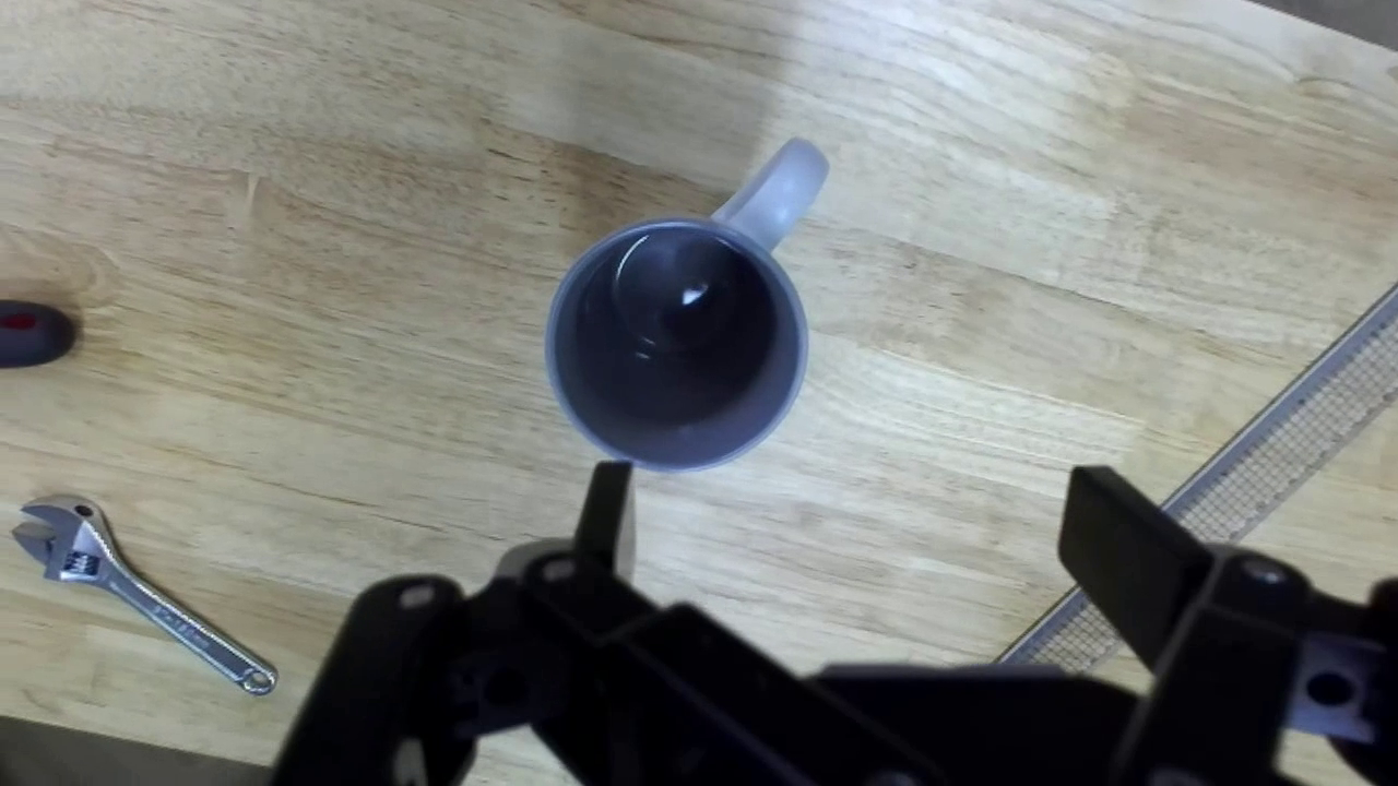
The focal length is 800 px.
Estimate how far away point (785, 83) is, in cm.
35.4
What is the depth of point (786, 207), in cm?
26.9
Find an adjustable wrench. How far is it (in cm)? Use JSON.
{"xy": [164, 612], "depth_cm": 41.7}
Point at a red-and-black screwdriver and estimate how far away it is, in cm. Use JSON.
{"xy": [34, 335], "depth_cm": 35.1}
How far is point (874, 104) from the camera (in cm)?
35.7
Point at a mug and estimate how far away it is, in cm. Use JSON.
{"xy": [678, 408], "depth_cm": 32.1}
